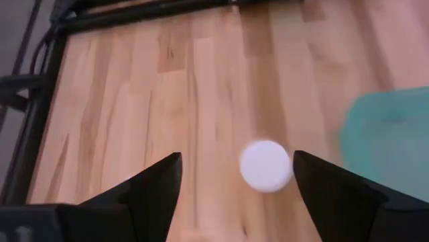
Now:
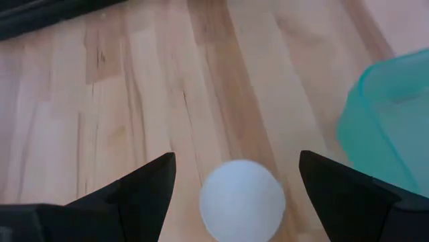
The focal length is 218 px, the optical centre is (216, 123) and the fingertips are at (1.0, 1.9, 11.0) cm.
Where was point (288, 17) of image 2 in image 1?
[318, 45]
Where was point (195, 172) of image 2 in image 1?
[232, 148]
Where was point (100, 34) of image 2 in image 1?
[171, 35]
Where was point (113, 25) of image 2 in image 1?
[182, 30]
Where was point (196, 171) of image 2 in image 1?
[232, 148]
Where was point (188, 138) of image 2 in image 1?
[229, 124]
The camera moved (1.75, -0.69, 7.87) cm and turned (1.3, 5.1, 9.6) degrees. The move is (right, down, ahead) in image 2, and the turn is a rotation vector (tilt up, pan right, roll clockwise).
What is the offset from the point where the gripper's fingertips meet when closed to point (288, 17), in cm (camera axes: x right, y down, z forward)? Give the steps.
Same point in image 1: (318, 45)
Lens distortion: small
With the camera's turn undone = (318, 45) rotated by (-1.3, -5.1, -9.6) degrees = (281, 39)
Disparity in y = 39 - 17 = 22 px
Pixels from centre = 39 - 123 = -84 px
Depth = (focal length * move down - pixels from centre * move ahead) / disparity = (218 * (-0.69) - (-84) * 7.87) / 22 = (-150.42 - (-661.08)) / 22 = 510.66 / 22 = 23.2 cm
Right of the camera = (x - centre x) * depth / focal length = (288 - 216) * 23.2 / 218 = 7.7 cm
Down from the camera = (y - centre y) * depth / focal length = (17 - 123) * 23.2 / 218 = -11.3 cm
Offset = (right, down, depth) - fingertips = (7.7, -11.3, 23.2) - (1.0, 1.9, 11.0) = (6.7, -13.2, 12.2) cm
Is that point where the fingertips would close? no
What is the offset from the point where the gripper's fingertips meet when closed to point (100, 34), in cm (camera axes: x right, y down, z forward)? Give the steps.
Same point in image 1: (171, 35)
Lens distortion: small
With the camera's turn undone = (171, 35) rotated by (-1.3, -5.1, -9.6) degrees = (137, 49)
Disparity in x = 137 - 100 = 37 px
Pixels from centre = 137 - 216 = -79 px
Depth = (focal length * move right - pixels from centre * move ahead) / disparity = (218 * 1.75 - (-79) * 7.87) / 37 = (381.5 - (-621.73)) / 37 = 1003.23 / 37 = 27.1 cm
Right of the camera ≈ -14.7 cm
Down from the camera ≈ -11.1 cm
Offset = (right, down, depth) - fingertips = (-14.7, -11.1, 27.1) - (1.0, 1.9, 11.0) = (-15.7, -13.0, 16.1) cm
Is that point where the fingertips would close? no
